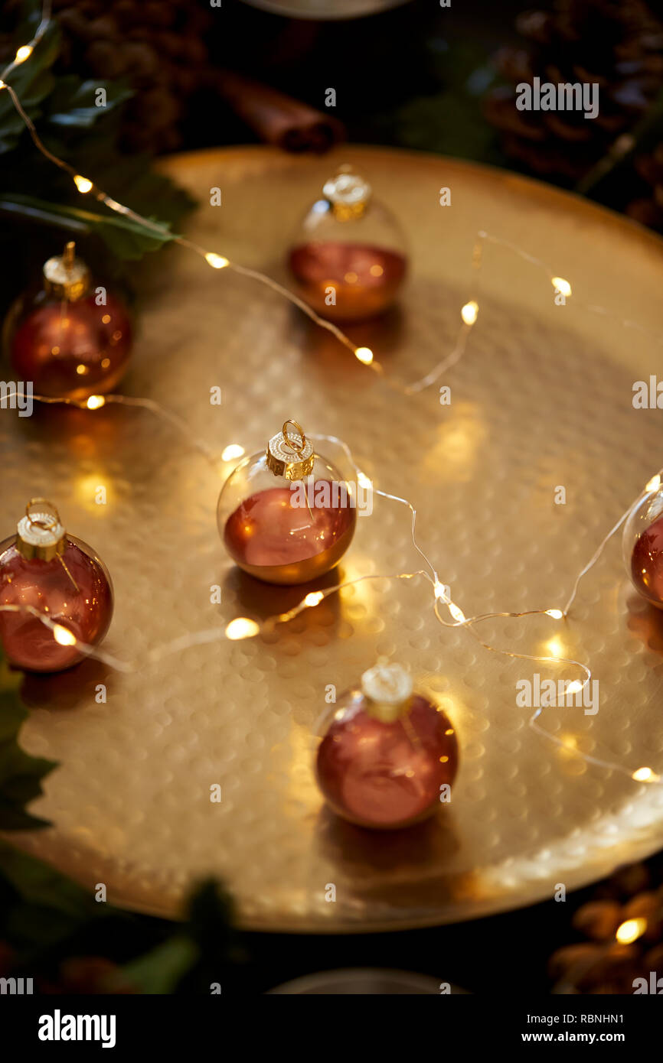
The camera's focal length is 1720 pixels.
Which has more distance from the camera: the pink glass bauble at (x=387, y=752) or the holly leaf at (x=83, y=101)?
the holly leaf
Estimate the distance from the camera to the gold bauble cap at (x=387, y=691).
about 36.0 cm
What's the depth to the clear glass ornament at (x=288, y=510)?
about 39.8 cm
Identify whichever of the spot at pixel (x=591, y=284) and the spot at pixel (x=353, y=606) lies farther from the camera.
the spot at pixel (x=591, y=284)
